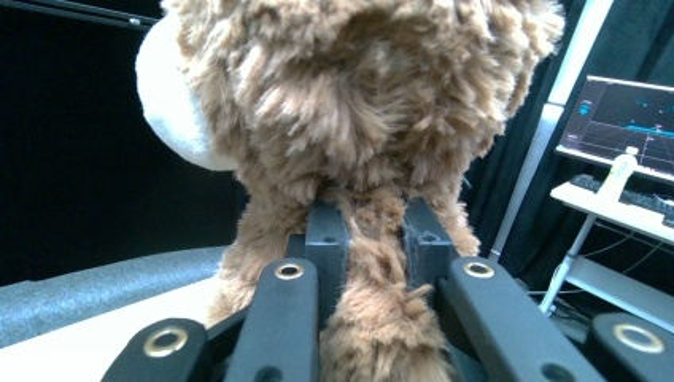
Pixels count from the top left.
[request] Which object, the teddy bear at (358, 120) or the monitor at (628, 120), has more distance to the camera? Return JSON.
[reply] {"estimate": "monitor"}
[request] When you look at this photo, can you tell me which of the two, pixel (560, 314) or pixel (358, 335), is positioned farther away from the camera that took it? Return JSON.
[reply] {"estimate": "pixel (560, 314)"}
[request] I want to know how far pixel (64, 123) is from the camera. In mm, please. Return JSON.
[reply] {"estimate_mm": 925}
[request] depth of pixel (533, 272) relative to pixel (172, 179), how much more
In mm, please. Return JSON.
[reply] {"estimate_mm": 775}
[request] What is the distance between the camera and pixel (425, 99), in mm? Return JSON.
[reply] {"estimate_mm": 78}
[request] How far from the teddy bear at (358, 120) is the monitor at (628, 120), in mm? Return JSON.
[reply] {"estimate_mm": 1836}
